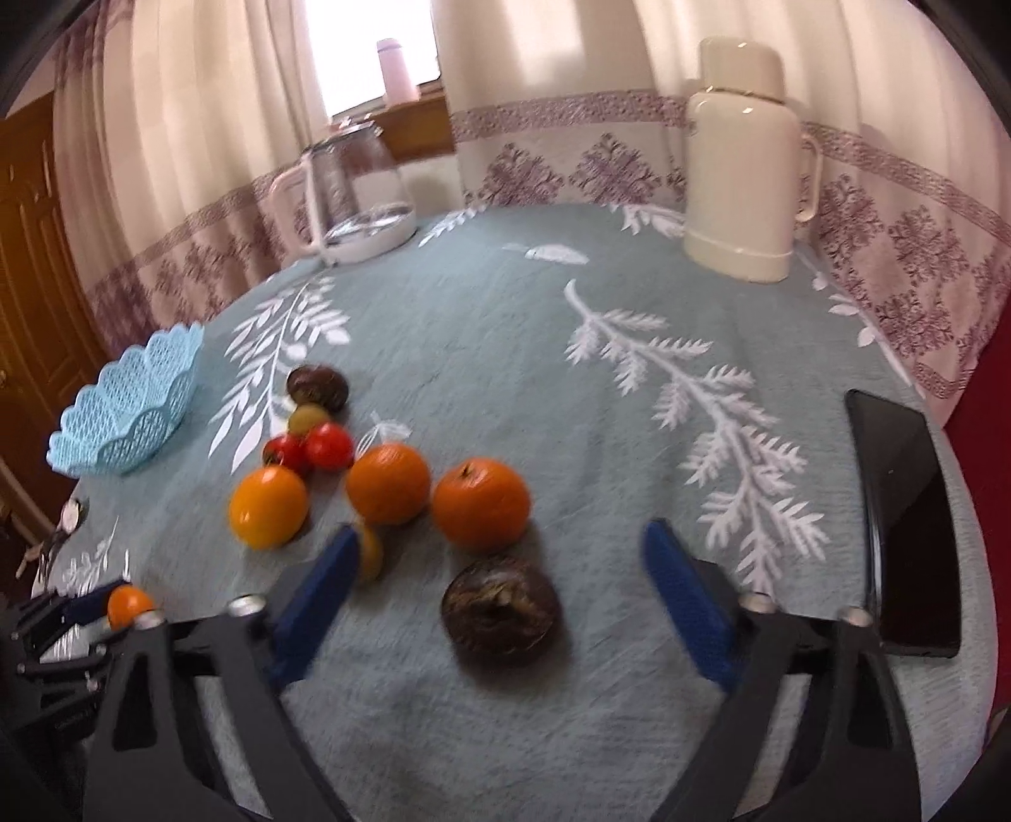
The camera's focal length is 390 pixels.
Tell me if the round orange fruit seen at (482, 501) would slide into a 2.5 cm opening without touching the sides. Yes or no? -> no
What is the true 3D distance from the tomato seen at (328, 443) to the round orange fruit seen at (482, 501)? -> 10.1 cm
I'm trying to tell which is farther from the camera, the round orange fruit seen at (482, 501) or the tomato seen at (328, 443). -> the tomato
